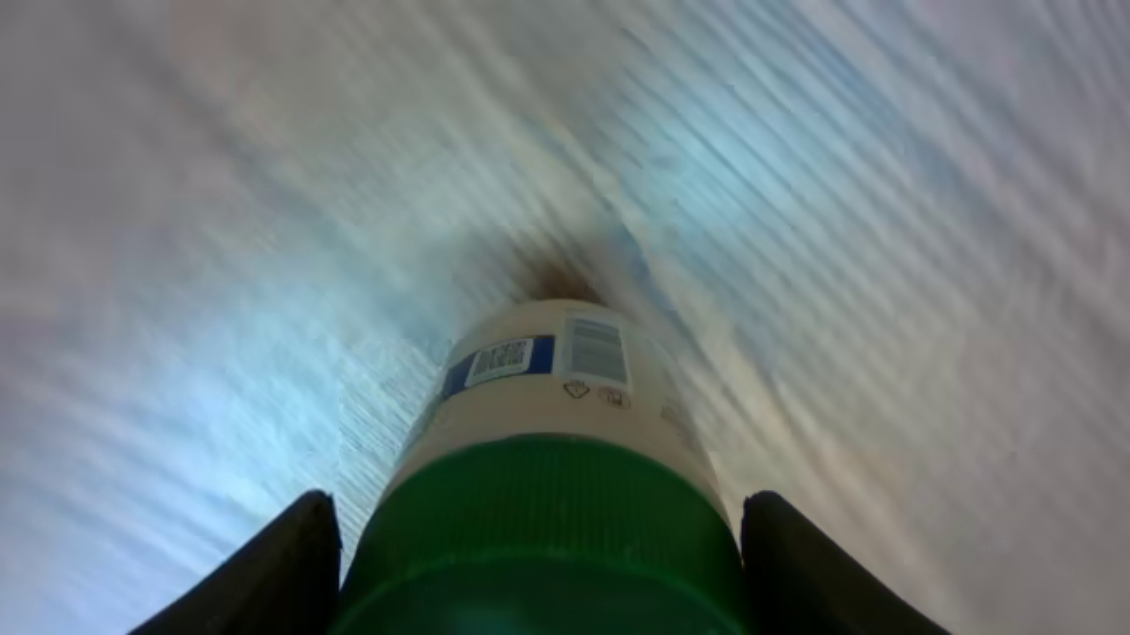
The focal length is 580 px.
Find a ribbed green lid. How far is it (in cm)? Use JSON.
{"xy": [542, 535], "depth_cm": 6.7}
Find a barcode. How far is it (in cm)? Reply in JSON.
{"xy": [597, 360], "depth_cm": 10.9}
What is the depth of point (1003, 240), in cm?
17.7
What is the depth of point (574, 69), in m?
0.164
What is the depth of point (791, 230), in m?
0.177
